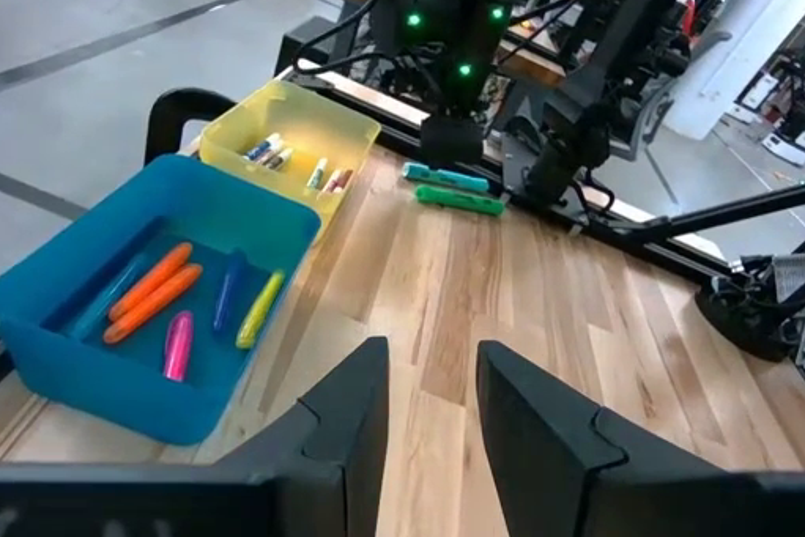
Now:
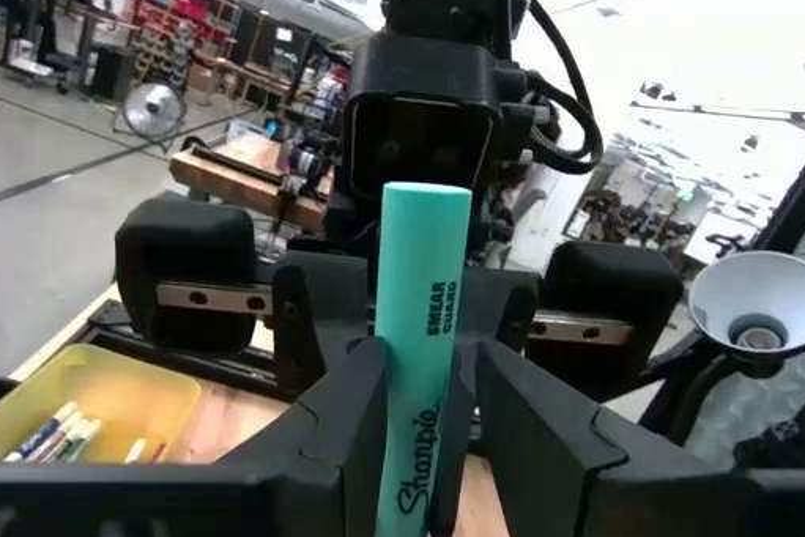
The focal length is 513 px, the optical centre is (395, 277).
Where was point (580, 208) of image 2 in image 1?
[767, 71]
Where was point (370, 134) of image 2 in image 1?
moved
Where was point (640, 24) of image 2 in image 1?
out of view
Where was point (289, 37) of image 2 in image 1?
out of view
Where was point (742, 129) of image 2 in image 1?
out of view
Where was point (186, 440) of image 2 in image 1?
[367, 181]
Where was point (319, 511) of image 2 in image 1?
on the gripper
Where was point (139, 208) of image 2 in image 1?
moved
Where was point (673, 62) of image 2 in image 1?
out of view
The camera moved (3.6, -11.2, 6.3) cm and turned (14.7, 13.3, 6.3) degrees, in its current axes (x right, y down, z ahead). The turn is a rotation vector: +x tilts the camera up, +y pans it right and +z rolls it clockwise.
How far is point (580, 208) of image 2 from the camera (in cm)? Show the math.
Same point in image 1: (767, 71)
Lens distortion: small
Without the rotation = (767, 71) rotated by (-14.7, -13.3, -6.3) degrees = (579, 201)
Parallax in y = 201 - 208 = -7 px, too small to triangulate
Depth by eye ≈ 555.5 cm
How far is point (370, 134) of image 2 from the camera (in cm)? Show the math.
Same point in image 1: it moved, so can't triangulate
Depth by eye ≈ 17.0 cm
